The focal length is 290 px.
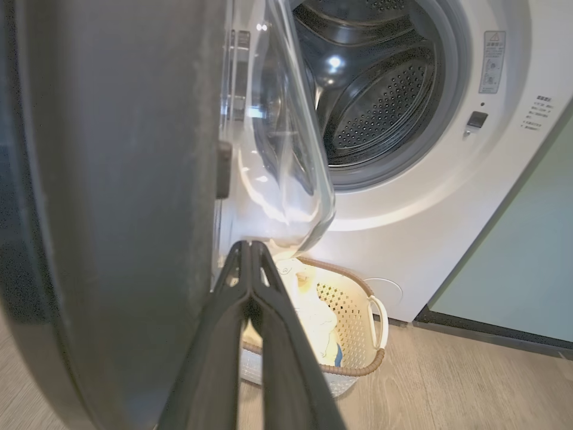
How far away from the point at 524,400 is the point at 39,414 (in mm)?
957

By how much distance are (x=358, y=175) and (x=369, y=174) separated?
0.060 feet

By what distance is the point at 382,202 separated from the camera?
564 mm

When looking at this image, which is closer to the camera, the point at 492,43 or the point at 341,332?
the point at 492,43

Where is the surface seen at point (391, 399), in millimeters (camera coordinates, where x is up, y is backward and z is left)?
(-361, -596, -204)

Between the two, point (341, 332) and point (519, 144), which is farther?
point (341, 332)

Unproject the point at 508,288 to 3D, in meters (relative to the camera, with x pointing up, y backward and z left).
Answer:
(-0.146, -0.626, -0.443)

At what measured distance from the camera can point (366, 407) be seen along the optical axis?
573 millimetres

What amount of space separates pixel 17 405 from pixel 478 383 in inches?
36.00

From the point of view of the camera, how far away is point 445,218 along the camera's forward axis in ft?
1.817

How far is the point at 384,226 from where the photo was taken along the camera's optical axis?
22.80 inches

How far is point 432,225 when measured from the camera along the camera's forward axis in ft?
1.851

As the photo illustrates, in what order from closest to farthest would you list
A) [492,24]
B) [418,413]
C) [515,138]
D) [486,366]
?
[492,24] → [515,138] → [418,413] → [486,366]

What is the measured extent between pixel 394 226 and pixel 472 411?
411 millimetres

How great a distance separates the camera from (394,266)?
0.632 m

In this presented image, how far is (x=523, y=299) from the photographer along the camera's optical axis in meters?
0.639

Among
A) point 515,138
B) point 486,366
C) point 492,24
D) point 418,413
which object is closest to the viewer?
point 492,24

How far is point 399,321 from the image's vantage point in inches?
30.10

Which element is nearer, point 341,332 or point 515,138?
point 515,138

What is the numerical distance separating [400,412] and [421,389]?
80 millimetres

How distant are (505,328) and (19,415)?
3.254 feet

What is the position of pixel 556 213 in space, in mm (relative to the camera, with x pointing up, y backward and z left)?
(3, -522, -450)

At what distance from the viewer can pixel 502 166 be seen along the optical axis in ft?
1.600
